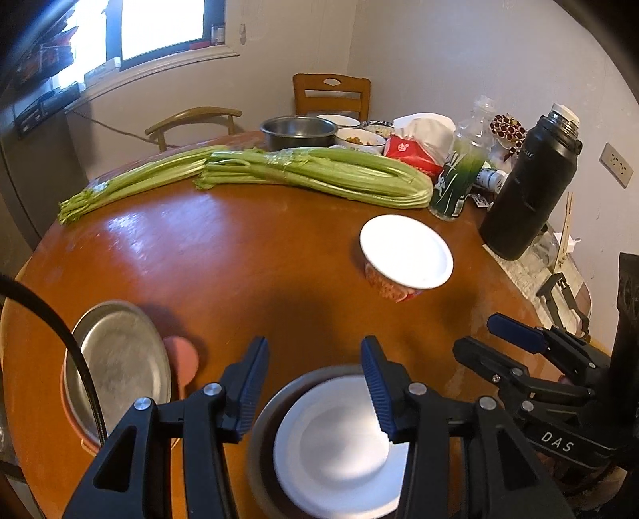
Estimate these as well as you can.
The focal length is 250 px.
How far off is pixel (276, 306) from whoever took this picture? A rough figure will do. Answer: Approximately 25 cm.
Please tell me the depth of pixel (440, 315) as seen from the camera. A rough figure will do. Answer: Approximately 27 cm.
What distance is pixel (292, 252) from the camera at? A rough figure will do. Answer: Approximately 30 cm.
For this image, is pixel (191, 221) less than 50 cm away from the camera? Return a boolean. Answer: True
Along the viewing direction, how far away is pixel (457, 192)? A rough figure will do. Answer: Approximately 34 cm.
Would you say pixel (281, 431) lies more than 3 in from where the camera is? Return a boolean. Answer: True
